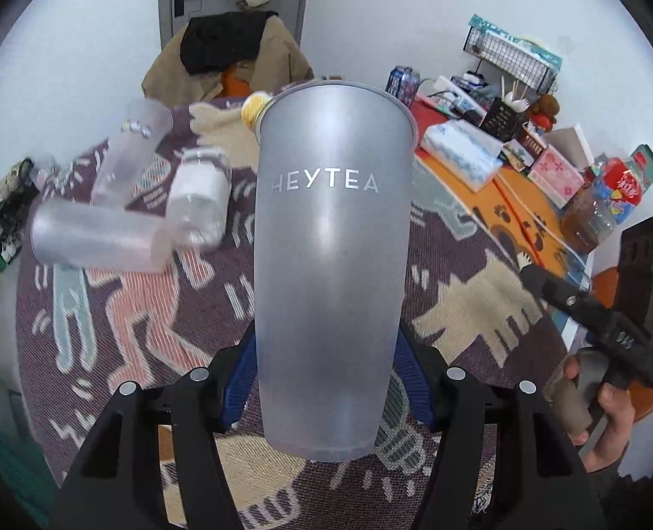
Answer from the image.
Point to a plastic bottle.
(198, 197)
